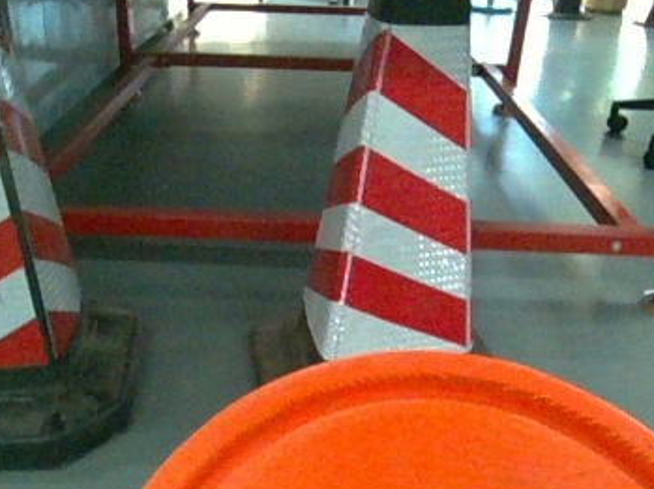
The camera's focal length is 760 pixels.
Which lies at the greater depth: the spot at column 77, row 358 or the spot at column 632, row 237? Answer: spot at column 632, row 237
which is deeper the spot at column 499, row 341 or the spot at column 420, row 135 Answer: spot at column 499, row 341
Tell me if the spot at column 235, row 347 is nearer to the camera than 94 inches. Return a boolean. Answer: True
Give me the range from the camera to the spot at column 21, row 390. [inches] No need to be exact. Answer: 37
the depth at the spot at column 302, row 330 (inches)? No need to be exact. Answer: 47
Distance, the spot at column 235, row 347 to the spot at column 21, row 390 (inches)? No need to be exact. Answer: 14
